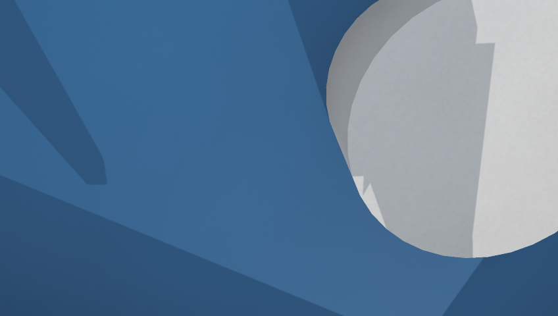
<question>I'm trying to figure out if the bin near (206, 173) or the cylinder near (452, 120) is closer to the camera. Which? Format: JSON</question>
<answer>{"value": "cylinder"}</answer>
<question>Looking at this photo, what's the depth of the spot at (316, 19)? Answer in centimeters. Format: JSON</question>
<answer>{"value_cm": 11.4}</answer>
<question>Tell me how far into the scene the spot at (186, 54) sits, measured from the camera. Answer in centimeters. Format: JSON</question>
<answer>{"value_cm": 11.6}</answer>
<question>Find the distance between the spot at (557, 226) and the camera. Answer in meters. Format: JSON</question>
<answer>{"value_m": 0.094}</answer>
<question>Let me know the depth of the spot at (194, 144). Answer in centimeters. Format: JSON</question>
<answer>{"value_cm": 12.4}</answer>
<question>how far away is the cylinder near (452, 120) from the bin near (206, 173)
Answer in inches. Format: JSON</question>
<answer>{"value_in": 2.5}</answer>
